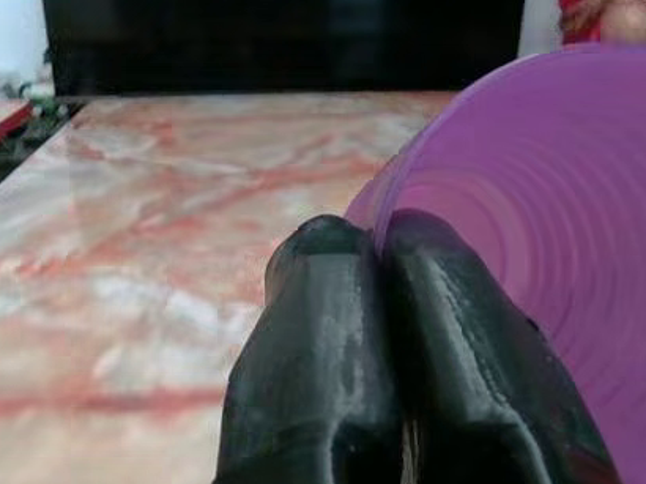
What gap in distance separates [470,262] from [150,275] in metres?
0.390

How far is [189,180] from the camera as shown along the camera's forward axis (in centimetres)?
62.1

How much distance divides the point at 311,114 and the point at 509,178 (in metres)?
0.770

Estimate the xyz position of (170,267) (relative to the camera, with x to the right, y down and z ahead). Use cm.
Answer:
(-11.0, 1.9, 45.0)

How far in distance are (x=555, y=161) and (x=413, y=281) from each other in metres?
0.077

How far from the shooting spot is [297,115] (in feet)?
2.894

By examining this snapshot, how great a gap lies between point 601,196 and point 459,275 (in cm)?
7.8

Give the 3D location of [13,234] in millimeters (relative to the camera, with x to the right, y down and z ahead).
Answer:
(-255, -6, 498)

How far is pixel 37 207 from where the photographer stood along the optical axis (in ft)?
1.808

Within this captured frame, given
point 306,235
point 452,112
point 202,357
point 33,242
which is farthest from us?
point 33,242

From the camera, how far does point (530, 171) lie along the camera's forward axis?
140 mm

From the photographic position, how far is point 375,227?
86 millimetres

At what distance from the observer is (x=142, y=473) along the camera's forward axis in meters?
0.274

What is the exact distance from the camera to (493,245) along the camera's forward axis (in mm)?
156

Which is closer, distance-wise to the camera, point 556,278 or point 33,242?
point 556,278

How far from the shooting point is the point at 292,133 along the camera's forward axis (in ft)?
2.613

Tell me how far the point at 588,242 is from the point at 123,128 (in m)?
0.760

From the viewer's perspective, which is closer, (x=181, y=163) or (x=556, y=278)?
(x=556, y=278)

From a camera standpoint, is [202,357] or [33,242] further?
[33,242]

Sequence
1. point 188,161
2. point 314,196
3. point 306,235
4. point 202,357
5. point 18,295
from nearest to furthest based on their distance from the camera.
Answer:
point 306,235 → point 202,357 → point 18,295 → point 314,196 → point 188,161

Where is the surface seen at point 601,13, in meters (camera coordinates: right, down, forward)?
(0.594, -0.489, 1.363)

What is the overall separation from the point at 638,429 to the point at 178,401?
0.239m

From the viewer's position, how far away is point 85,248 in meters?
0.476
